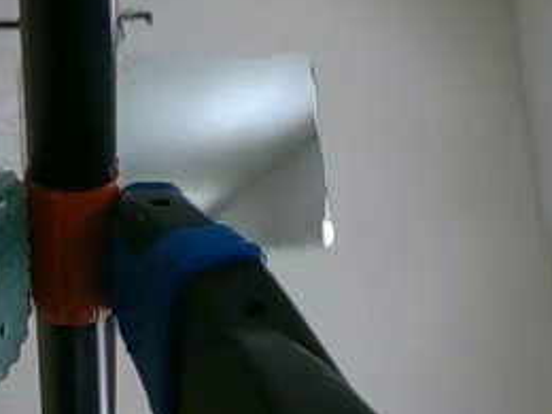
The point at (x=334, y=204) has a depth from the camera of 2.75 m.
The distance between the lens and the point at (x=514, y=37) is 2.99 m.
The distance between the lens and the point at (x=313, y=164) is 2.76 m.
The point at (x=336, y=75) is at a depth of 2.80 m.
